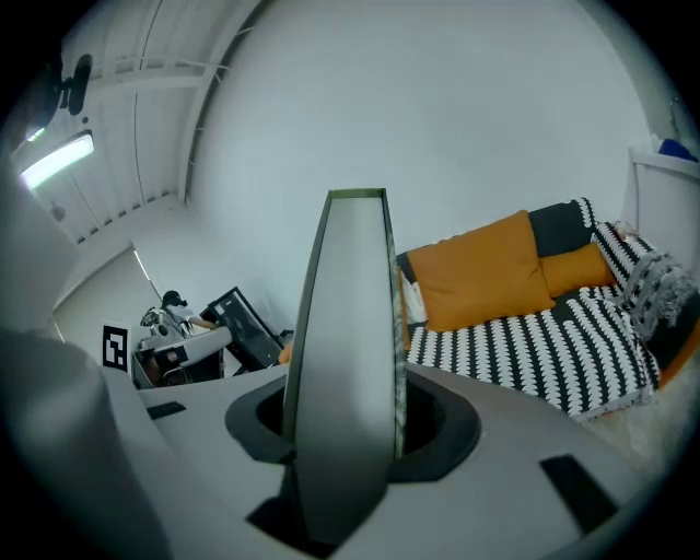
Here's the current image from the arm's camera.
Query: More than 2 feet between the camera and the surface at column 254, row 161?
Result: Yes.
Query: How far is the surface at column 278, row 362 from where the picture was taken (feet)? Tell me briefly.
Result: 5.9 feet.
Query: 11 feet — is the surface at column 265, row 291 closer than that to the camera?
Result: Yes.
